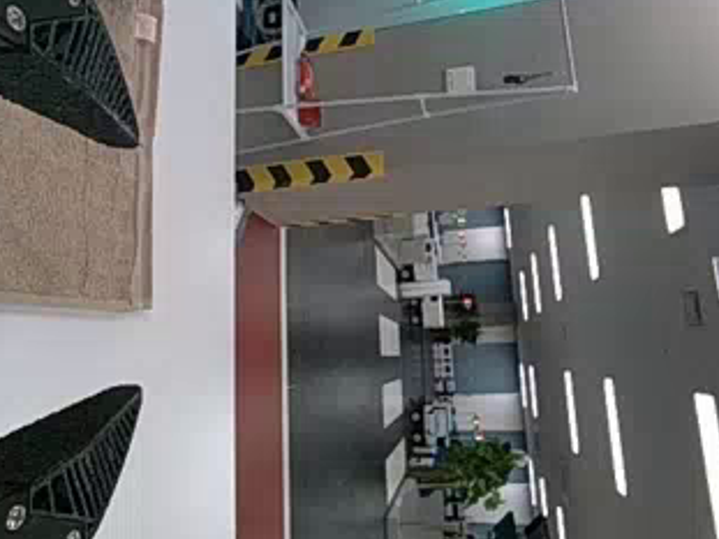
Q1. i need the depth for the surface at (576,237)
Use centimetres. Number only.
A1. 710.7

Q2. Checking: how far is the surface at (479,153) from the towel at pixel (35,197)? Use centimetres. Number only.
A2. 200.8

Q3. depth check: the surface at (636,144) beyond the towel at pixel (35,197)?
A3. Yep

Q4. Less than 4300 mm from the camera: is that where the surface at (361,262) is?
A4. Nope

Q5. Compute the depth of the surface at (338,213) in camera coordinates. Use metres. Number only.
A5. 2.889

